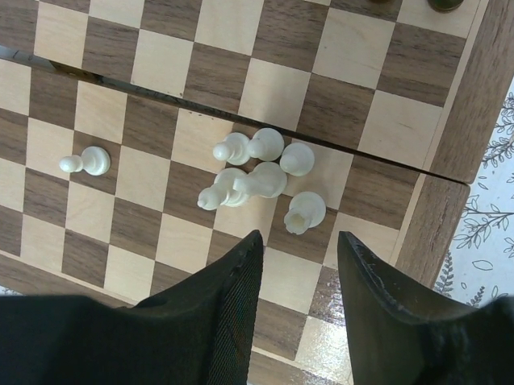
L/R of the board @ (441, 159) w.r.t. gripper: right
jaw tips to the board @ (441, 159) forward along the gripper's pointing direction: 32 mm
